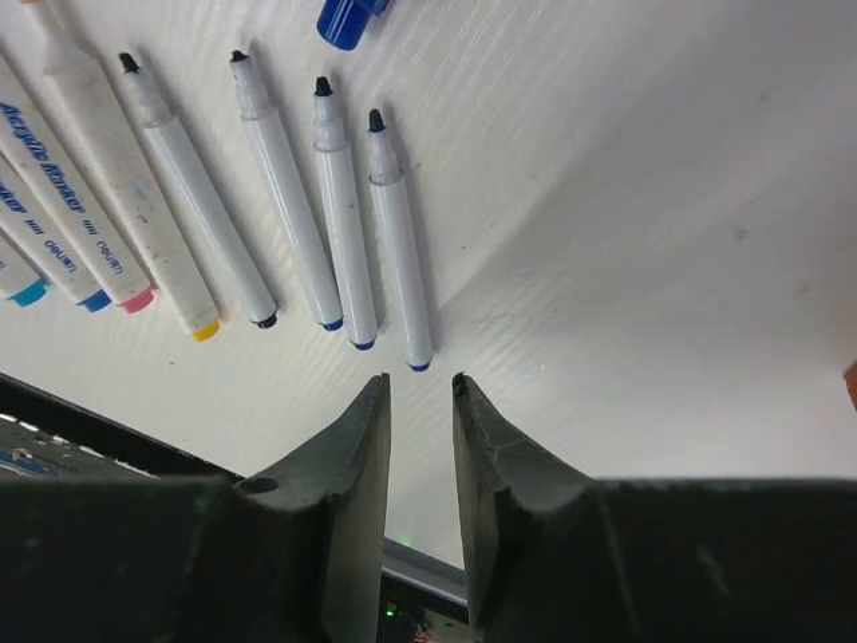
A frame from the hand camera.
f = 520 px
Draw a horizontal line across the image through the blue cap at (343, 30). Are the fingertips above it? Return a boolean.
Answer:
False
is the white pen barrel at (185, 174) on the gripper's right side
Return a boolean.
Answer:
False
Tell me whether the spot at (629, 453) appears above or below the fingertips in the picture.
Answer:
Below
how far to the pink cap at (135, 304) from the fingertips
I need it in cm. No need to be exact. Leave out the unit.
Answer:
11
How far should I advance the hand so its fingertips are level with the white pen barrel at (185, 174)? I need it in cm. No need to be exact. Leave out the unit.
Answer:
4
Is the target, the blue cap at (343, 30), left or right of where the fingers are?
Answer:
left
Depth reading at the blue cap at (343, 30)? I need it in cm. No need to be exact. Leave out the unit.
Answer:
10
